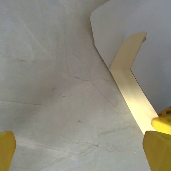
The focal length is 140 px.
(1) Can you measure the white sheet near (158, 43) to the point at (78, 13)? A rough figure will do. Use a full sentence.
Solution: As the crow flies, the white sheet near (158, 43) to the point at (78, 13) is 16 centimeters.
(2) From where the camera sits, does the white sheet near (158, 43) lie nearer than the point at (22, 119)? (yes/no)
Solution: no
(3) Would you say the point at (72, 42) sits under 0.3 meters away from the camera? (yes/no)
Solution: yes
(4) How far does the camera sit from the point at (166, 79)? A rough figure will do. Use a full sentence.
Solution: Relative to the camera, the point at (166, 79) sits at a depth of 28 centimeters.
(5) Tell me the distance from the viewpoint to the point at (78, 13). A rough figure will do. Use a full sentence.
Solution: Looking through the camera, the point at (78, 13) is about 18 centimeters away.
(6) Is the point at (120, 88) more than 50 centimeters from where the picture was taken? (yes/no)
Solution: no
